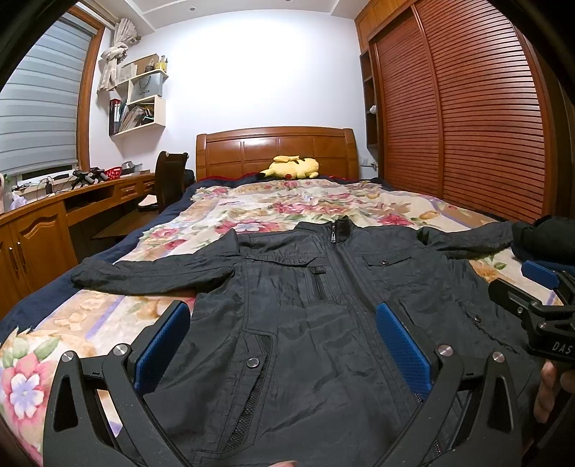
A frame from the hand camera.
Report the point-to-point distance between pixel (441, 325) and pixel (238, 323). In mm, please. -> ~256 mm
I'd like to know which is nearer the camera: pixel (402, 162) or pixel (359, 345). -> pixel (359, 345)
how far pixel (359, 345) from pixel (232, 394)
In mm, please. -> Best guess: 136 mm.
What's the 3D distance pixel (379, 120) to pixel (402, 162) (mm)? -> Best guess: 414 mm.
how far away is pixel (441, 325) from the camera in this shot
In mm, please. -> Maybe 203 mm.
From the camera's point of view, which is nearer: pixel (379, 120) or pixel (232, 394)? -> That's pixel (232, 394).
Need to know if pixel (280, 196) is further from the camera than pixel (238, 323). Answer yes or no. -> Yes.
